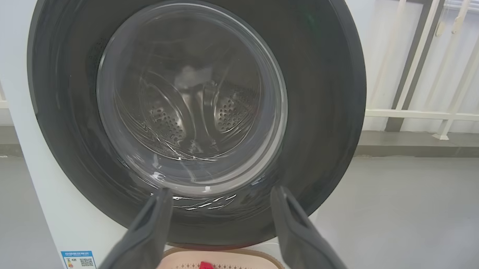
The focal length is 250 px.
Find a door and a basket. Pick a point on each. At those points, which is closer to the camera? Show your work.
Door: at (330, 102), depth ≈ 32.7 cm
Basket: at (180, 256), depth ≈ 55.6 cm
Comparison: 32.7 < 55.6
Answer: door
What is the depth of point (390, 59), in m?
1.41
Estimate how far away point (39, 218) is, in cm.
82.2
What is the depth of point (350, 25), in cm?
27.4
